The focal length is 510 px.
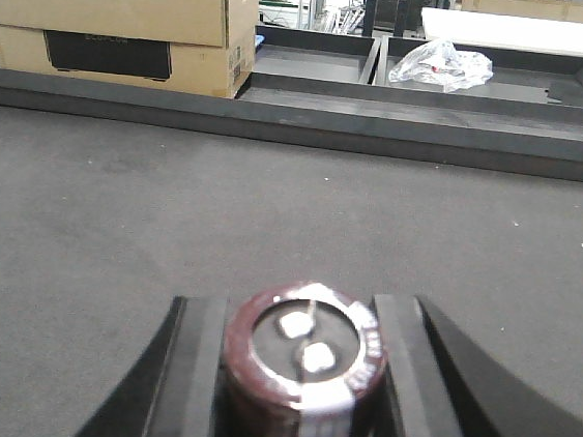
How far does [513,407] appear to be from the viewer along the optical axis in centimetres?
7.6

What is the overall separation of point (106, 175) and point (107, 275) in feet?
0.85

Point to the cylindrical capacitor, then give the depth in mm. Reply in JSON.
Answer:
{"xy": [304, 348], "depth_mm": 96}

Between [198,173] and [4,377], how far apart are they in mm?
444

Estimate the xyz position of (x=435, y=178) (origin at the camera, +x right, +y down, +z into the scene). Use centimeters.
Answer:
(25.2, -7.0, 89.6)

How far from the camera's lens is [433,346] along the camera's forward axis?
3.72 inches

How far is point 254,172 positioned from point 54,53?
48.8 cm

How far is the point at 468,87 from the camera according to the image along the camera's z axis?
4.197 ft

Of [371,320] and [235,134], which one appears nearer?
[371,320]

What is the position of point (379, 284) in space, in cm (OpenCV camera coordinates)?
(11.3, 8.5, 66.5)

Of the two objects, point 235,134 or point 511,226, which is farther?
point 235,134

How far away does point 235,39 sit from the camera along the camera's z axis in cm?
100.4

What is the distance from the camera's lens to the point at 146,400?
8.2 cm

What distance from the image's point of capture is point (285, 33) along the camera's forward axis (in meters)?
1.74

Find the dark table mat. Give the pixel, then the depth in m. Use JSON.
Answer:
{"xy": [123, 231], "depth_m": 0.736}

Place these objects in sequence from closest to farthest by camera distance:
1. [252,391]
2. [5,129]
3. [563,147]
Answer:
[252,391] → [563,147] → [5,129]

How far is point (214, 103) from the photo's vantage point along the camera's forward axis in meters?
0.97

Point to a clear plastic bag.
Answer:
(444, 65)

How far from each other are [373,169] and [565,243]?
32.8 cm

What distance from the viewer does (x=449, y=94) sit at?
1.16 meters
